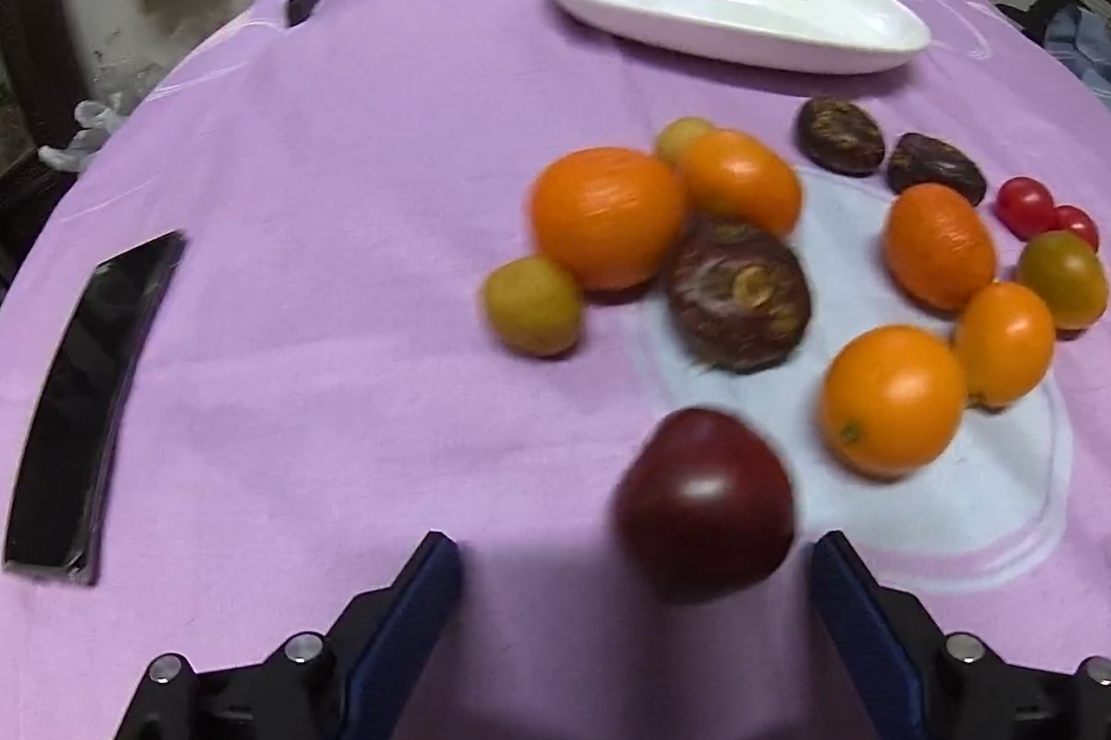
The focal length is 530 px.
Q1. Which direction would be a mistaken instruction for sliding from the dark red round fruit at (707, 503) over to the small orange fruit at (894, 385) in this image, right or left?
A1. left

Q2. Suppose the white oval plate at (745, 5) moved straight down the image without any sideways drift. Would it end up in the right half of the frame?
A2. yes

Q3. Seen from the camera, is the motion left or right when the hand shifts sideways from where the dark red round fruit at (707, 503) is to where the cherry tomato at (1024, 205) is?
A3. right

